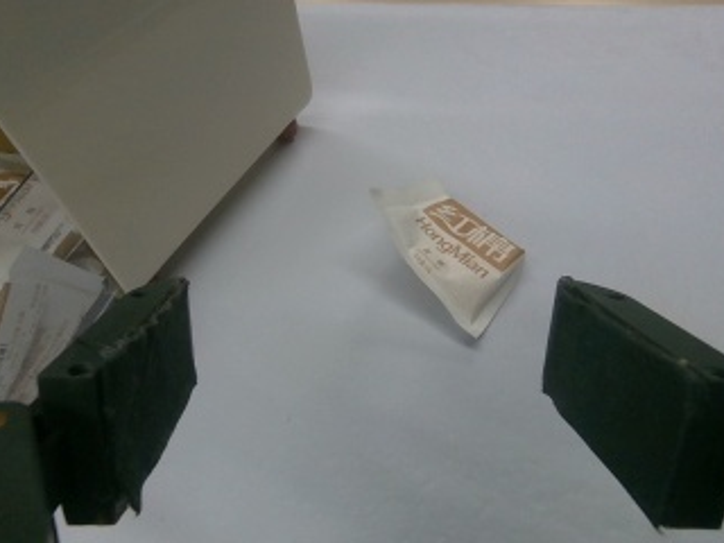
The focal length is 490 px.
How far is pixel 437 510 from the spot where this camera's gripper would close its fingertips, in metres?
0.076

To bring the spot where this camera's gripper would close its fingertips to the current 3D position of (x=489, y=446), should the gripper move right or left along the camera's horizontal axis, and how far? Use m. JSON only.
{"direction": "right", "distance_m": 0.040}

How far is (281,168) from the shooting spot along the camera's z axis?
0.264 m

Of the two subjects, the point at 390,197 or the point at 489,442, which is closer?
the point at 489,442

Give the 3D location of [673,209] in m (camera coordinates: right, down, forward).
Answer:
(0.130, -0.026, 0.215)

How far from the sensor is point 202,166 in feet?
0.681

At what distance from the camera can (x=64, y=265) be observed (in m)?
0.161

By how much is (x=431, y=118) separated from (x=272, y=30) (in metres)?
0.099

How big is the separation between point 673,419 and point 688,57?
29.5 cm

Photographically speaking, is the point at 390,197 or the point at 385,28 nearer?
the point at 390,197

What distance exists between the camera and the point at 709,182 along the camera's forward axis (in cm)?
22.4

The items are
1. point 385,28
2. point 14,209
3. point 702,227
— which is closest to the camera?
point 14,209

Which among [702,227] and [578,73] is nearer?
[702,227]

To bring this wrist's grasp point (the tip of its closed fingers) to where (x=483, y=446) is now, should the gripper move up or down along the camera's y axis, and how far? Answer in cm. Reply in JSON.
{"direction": "down", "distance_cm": 4.9}

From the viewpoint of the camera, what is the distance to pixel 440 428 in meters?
0.163

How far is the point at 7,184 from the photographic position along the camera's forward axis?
0.180 metres

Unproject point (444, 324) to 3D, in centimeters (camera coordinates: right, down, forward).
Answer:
(3.1, 2.0, 18.9)

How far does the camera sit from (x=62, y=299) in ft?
0.538

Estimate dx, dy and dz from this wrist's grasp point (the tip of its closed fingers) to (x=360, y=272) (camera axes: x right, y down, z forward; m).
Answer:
(-0.001, -0.006, 0.097)

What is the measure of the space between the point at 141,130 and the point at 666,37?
0.306m

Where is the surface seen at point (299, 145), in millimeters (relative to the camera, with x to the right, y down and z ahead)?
(-35, -71, 275)

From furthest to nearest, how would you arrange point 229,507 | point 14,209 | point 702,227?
1. point 702,227
2. point 14,209
3. point 229,507

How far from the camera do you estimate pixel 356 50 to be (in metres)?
0.343

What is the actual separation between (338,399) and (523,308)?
0.078 m

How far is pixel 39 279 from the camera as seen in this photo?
0.153m

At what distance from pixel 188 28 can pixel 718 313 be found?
218 millimetres

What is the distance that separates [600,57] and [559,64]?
0.94 inches
